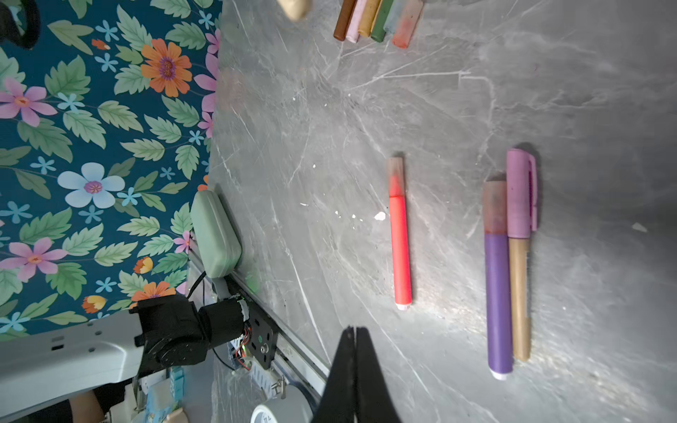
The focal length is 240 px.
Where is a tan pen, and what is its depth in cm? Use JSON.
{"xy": [519, 293], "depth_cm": 16.5}
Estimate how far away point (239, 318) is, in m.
0.394
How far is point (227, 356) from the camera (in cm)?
46.4
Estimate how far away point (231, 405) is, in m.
0.455
